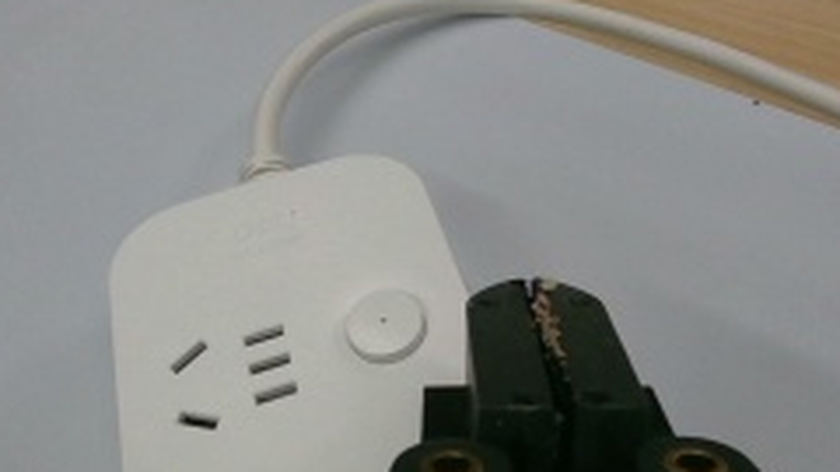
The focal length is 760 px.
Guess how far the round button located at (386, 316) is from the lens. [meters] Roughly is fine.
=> I'd say 0.14 meters.
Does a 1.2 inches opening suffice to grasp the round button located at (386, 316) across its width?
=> Yep.
